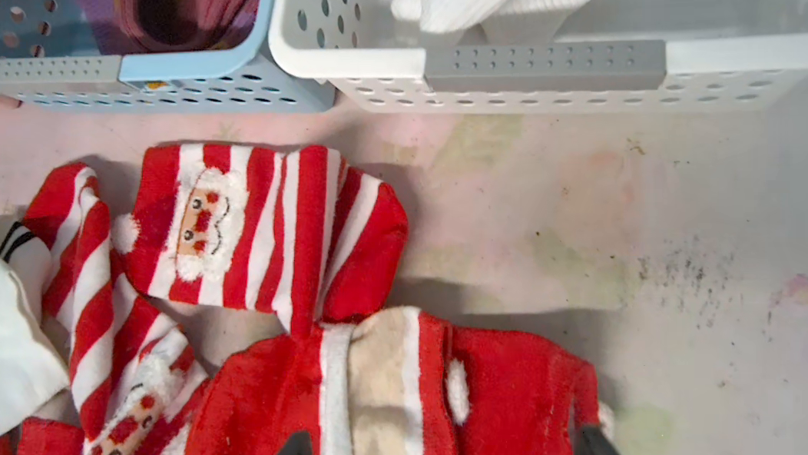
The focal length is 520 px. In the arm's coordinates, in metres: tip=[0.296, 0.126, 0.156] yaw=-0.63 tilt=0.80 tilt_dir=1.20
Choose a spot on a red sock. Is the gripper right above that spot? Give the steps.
Red sock: at (484, 420)
Where the gripper would land: (513, 382)
Error right in the picture ~ -0.013 m
Error up in the picture ~ -0.014 m
Picture right, in the arm's axes = (cos(yaw), sin(yaw)) = (cos(-0.63), sin(-0.63)) = (0.808, -0.589)
Picture up, in the arm's axes = (-sin(yaw), cos(yaw)) = (0.589, 0.808)
Move = error right * picture right + error up * picture up = -0.013 * (0.808, -0.589) + (-0.014) * (0.589, 0.808) = (-0.019, -0.004) m
Target = tip + move = (0.296, 0.126) + (-0.019, -0.004) = (0.277, 0.122) m
Distance to move = sqrt((-0.019)**2 + (-0.004)**2) = 0.019 m
Lined up (within 0.02 m)? 0.019 < 0.02, so yes
